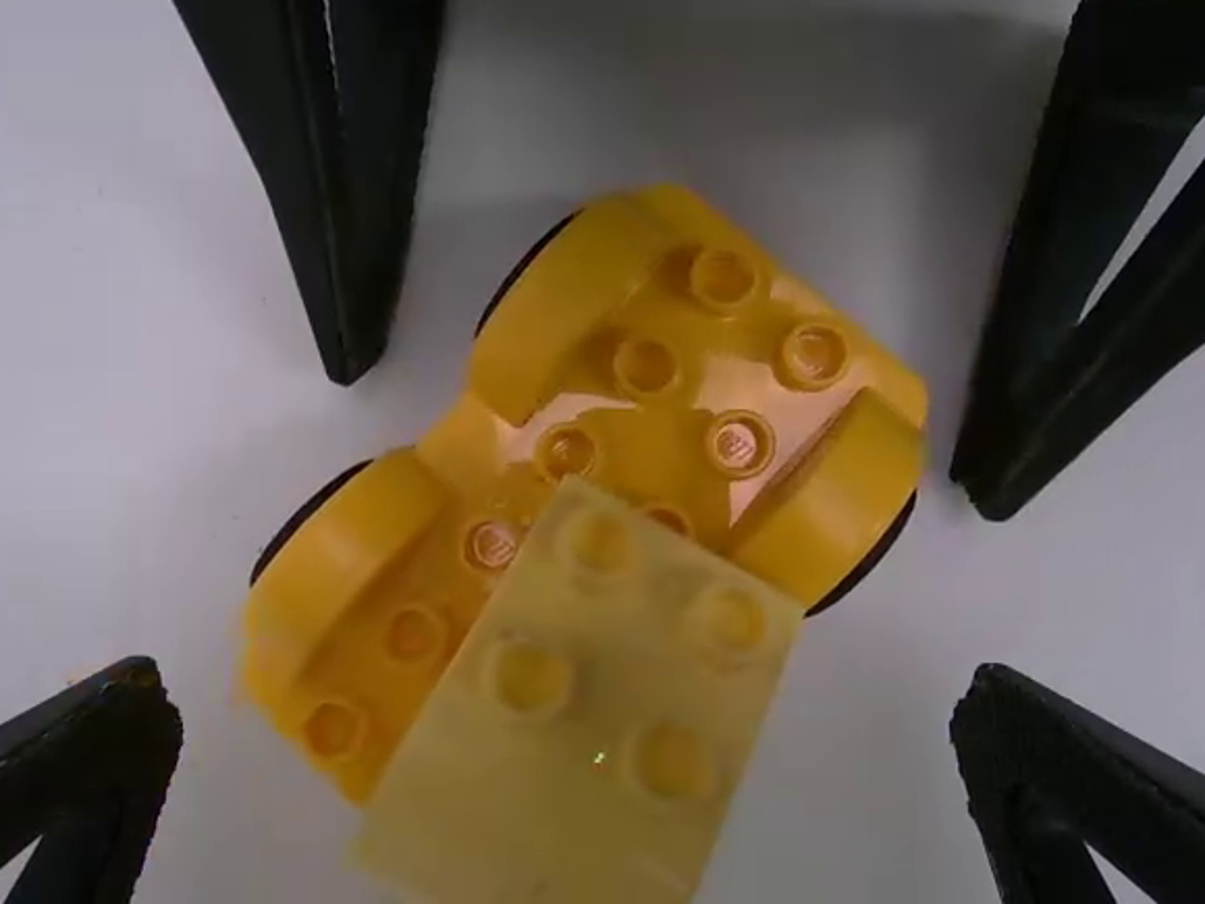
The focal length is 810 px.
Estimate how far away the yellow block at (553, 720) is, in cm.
8.9
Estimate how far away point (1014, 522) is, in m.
0.127
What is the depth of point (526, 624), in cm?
9.3
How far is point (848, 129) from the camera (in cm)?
13.5
